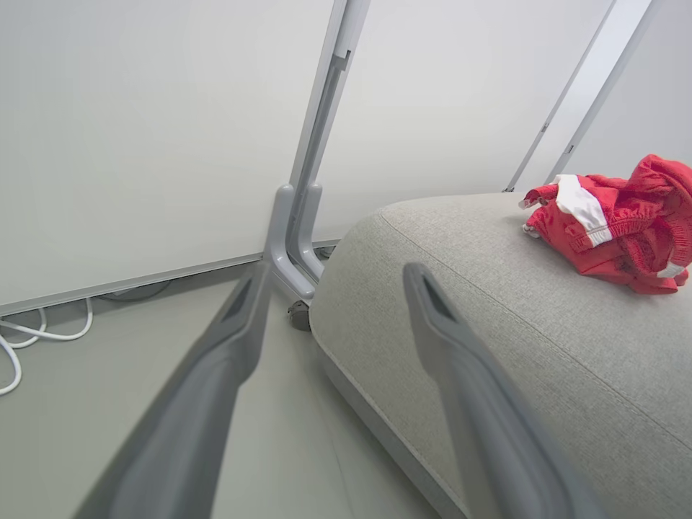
[request] So how much further back is the spot at (x=594, y=153) than the spot at (x=568, y=42), then?
[reply] About 17.9 centimeters
[request] So how much further back is the spot at (x=288, y=121) than the spot at (x=690, y=200), then?
[reply] About 27.4 centimeters
[request] So how much further back is the spot at (x=89, y=191) than the spot at (x=16, y=127), then?
[reply] About 9.1 centimeters
[request] What's the range from the camera to the spot at (x=386, y=228)?
[reply] About 46.2 centimeters
[request] distance the spot at (x=16, y=127) and the spot at (x=568, y=42)
[reply] About 135.9 centimeters
[request] Not the pixel distance, the real one: how far is the spot at (x=386, y=228) from the spot at (x=288, y=121)?
[reply] About 29.5 centimeters
